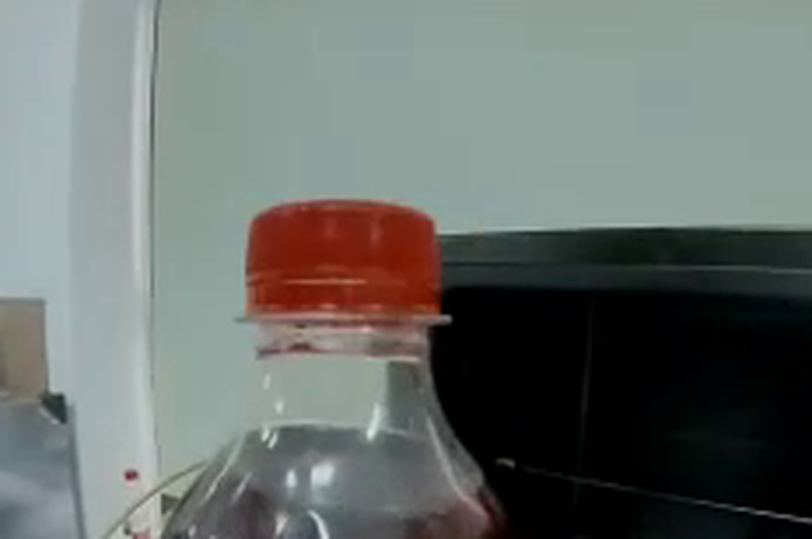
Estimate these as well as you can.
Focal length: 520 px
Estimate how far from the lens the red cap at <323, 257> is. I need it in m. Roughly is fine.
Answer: 0.09m
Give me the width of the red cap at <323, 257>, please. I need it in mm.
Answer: 19mm
